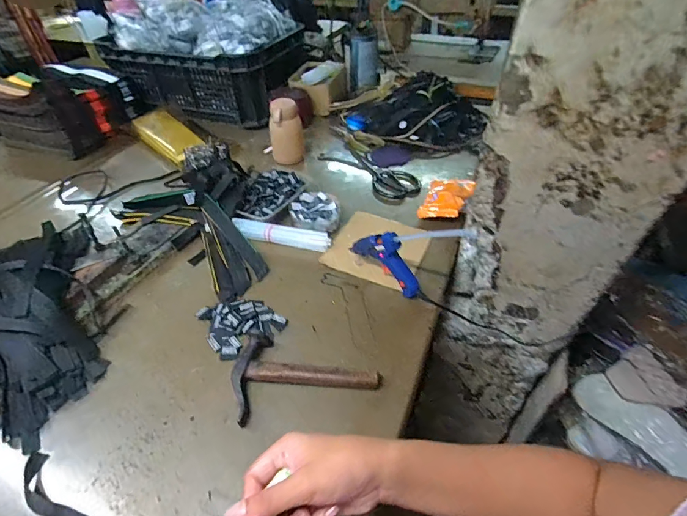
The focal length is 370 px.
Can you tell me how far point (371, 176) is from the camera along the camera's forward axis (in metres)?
0.838

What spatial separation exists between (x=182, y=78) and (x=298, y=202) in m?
0.608

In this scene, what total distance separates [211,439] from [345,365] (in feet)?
0.606

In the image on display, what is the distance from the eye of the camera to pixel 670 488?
0.275 metres

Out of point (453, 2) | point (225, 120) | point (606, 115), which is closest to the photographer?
point (606, 115)

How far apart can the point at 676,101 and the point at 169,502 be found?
0.644 m

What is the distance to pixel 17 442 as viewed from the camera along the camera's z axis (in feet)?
1.425

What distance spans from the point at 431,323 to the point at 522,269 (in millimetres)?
155

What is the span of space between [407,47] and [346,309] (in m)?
1.354

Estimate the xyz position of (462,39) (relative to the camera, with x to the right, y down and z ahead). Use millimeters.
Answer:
(439, -807, 1367)

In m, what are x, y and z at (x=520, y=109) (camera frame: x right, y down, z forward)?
(0.197, -0.166, 0.413)

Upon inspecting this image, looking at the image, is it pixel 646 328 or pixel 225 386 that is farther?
pixel 646 328

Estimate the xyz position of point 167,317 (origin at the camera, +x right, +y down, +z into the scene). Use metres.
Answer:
(-0.271, 0.092, 0.571)

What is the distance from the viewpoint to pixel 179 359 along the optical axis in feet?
1.692

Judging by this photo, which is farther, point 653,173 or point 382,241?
point 382,241

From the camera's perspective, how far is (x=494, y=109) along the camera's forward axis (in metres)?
0.429

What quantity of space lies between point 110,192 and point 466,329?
0.803 metres

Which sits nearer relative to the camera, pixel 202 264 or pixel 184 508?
pixel 184 508

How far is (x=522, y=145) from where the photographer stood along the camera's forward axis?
434 millimetres

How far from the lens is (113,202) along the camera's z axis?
2.550ft

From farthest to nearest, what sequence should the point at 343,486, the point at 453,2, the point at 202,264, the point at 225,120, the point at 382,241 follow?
the point at 453,2 > the point at 225,120 > the point at 202,264 > the point at 382,241 > the point at 343,486

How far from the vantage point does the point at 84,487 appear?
400mm

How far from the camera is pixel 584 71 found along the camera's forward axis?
366mm
